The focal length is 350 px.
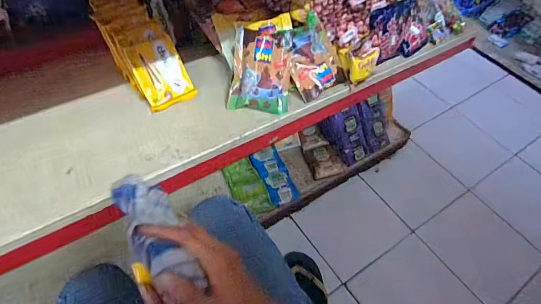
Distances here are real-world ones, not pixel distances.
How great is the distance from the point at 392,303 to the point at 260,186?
1.576ft

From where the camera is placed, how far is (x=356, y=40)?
2.310 feet

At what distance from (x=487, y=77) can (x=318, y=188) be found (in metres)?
1.055

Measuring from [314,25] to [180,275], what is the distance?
531mm

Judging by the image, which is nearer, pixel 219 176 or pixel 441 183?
pixel 219 176

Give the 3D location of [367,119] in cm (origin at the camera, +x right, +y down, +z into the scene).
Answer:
(31.8, -10.7, 113.6)

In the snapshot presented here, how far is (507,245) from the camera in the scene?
111.4cm

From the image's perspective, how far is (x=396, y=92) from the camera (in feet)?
5.051

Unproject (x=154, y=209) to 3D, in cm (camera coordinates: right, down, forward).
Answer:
(-12.0, 5.9, 35.7)

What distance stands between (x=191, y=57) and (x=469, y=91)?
4.278 feet

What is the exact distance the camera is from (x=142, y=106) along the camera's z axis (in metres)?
0.659

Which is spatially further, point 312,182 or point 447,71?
point 447,71

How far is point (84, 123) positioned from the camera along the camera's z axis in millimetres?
619

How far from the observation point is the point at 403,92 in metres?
1.519

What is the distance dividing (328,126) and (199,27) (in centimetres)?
54.9

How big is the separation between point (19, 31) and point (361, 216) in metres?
0.988

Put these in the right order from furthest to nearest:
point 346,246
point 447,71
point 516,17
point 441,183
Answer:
point 516,17, point 447,71, point 441,183, point 346,246

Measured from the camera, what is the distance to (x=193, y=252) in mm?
347

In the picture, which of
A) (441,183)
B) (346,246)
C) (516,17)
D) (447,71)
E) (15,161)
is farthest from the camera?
(516,17)

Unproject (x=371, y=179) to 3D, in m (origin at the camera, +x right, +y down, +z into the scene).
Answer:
(0.347, 0.093, 1.192)

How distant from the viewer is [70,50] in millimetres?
767

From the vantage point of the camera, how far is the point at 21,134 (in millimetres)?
587
